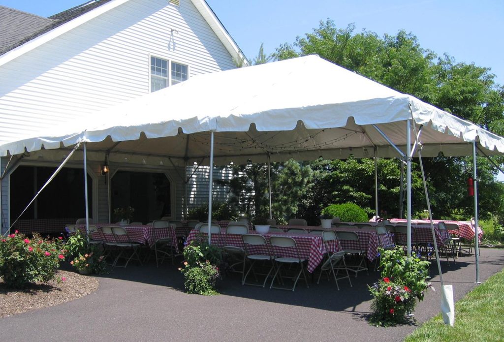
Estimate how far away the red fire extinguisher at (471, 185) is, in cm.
853.9
